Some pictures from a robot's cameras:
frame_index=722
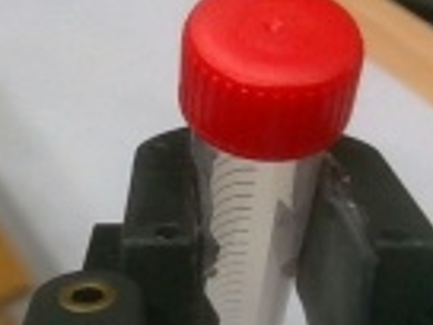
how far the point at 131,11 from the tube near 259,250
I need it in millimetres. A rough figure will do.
442 mm

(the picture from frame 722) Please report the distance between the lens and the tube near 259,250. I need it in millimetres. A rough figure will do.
83 mm

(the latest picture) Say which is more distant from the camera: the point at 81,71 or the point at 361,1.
the point at 361,1

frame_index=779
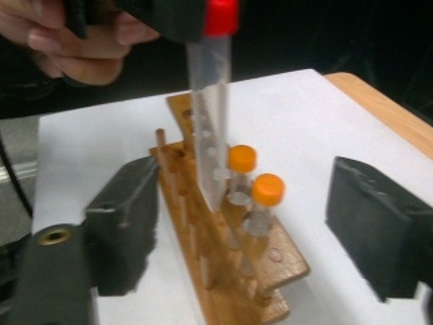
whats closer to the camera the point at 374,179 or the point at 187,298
the point at 374,179

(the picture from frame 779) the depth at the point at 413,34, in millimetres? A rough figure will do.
1242 mm

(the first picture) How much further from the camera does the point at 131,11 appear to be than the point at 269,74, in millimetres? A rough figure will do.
441 mm

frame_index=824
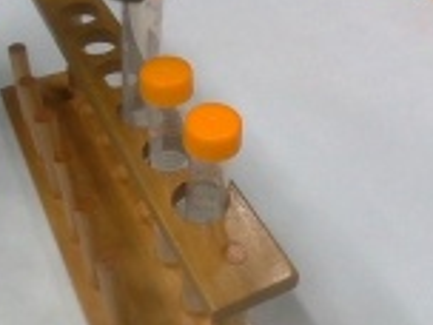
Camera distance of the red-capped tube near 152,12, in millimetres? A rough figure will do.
241 mm

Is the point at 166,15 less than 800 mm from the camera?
yes

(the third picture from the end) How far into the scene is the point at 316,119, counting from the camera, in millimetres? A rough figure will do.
66 mm

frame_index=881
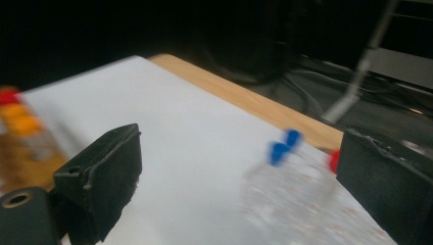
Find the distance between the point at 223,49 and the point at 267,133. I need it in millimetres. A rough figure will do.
1304 mm

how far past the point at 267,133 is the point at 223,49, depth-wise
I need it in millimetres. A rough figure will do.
1189 mm

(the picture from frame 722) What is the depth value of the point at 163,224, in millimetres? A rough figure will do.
75 mm

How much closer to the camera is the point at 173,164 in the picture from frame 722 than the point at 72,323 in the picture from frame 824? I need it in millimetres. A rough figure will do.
216 mm

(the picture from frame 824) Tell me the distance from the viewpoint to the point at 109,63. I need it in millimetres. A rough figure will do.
309 mm

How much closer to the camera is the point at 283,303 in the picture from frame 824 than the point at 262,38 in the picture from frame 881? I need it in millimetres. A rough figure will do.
1119 mm

